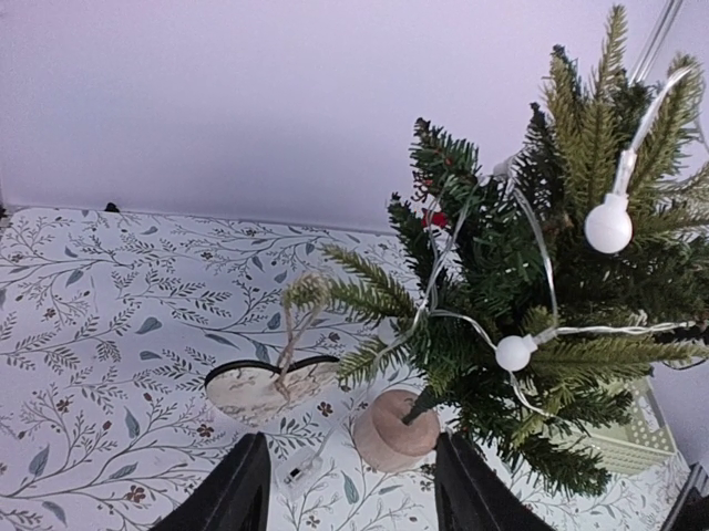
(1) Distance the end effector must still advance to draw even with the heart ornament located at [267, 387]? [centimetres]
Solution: 7.7cm
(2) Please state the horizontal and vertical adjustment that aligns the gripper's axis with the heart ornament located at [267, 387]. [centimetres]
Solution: left 4.4cm; down 5.3cm
